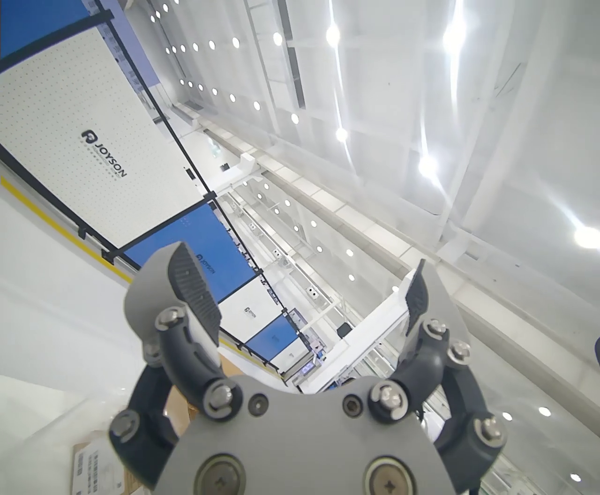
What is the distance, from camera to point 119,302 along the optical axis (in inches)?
70.60

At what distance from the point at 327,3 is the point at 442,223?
334.08 inches

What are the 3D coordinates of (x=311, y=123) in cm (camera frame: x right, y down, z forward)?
(23.2, -585.0, 1045.5)

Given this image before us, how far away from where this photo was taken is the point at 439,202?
26.735 feet

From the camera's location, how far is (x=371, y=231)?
968.6cm

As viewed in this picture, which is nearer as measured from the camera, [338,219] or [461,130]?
[461,130]

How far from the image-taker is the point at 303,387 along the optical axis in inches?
278.99

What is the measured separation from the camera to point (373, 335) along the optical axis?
784.4cm

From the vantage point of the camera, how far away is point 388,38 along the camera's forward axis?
21.251 ft

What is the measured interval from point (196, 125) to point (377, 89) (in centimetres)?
1246.8

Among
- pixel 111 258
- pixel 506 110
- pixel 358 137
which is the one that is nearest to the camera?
pixel 111 258

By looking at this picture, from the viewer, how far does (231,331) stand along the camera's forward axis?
3839mm

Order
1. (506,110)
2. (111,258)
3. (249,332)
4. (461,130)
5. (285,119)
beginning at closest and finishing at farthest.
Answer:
1. (111,258)
2. (249,332)
3. (506,110)
4. (461,130)
5. (285,119)

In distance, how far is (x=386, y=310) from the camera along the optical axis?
826.5cm

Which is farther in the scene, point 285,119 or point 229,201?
point 229,201

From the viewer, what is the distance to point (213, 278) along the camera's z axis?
2988 millimetres

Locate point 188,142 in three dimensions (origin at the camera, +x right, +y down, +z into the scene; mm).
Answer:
(-7723, -6842, 14209)

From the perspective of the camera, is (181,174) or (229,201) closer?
(181,174)

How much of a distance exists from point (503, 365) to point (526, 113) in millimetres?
7823

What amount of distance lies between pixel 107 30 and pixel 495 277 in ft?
34.017

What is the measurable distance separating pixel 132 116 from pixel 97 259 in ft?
4.073

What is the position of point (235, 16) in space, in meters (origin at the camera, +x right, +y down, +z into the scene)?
(-3.220, -10.309, 9.305)

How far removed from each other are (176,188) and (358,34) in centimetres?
856.9
